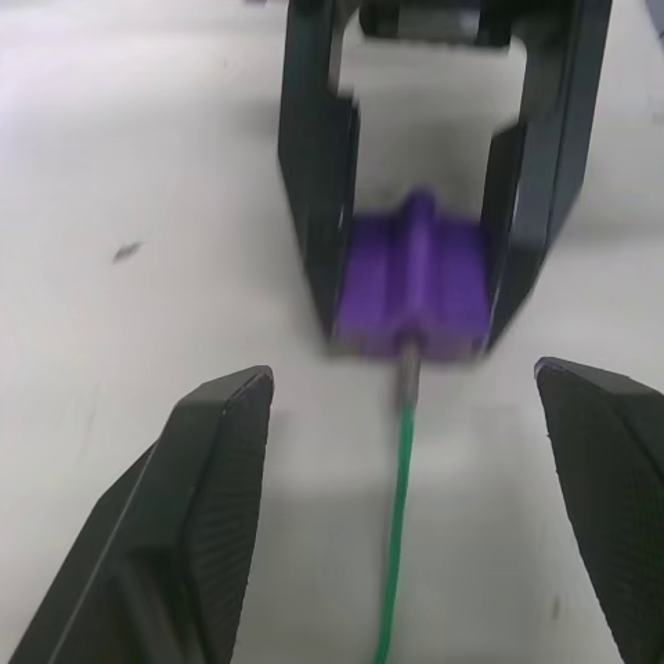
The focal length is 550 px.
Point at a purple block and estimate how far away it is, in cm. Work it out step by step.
Location: (417, 263)
Opposite edges: (411, 338), (421, 193)
Span in pixels = sqrt((421 - 411)^2 + (338 - 193)^2) = 145 px
Actual span: about 3.1 cm
Distance from the camera = focal length * actual span / span in pixels = 550 * 3.1 / 145 = 11.8 cm
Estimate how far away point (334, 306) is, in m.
0.112
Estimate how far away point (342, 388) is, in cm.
12.6
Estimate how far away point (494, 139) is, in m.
0.116
